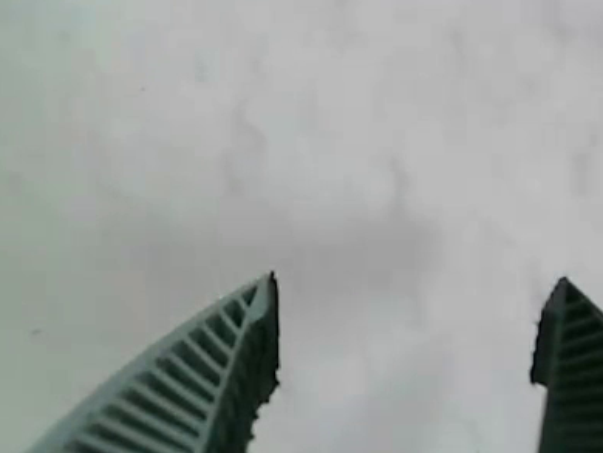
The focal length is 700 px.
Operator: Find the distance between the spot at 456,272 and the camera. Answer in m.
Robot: 0.151
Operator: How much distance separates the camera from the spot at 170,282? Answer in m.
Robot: 0.162
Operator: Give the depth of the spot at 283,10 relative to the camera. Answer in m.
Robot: 0.156
